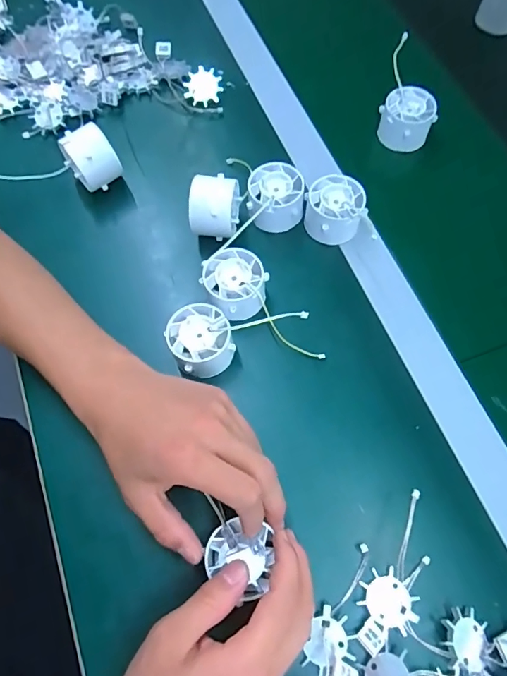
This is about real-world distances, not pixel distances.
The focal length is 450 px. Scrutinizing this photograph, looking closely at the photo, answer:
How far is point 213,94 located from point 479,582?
510 mm

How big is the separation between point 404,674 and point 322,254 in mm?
326

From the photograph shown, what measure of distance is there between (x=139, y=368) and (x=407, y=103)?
0.369 meters

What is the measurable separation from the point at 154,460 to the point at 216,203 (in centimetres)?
21.9

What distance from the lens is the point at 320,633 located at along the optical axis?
287mm

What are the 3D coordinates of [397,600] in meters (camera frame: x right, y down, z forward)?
(0.096, 0.176, 0.294)

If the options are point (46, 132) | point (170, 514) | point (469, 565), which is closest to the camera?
point (170, 514)

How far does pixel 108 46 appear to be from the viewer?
0.503 m

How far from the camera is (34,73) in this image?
492mm

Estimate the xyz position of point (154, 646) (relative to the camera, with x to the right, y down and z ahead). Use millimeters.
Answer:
(-54, 167, 241)

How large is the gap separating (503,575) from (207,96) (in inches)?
20.26

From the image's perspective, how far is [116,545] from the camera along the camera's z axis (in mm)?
313

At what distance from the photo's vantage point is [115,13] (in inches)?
20.58

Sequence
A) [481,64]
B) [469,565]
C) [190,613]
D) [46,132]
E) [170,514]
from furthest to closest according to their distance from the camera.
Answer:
[481,64], [46,132], [469,565], [170,514], [190,613]

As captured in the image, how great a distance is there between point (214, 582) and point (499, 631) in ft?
0.636

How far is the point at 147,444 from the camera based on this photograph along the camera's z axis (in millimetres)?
272

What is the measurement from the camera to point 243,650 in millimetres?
236

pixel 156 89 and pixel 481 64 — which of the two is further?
pixel 481 64

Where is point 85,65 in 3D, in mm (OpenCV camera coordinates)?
(-182, -295, 513)

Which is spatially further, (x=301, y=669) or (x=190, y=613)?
(x=301, y=669)

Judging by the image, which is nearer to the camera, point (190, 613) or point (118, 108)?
point (190, 613)

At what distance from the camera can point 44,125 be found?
47.7 cm

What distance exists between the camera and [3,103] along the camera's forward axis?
0.487 meters
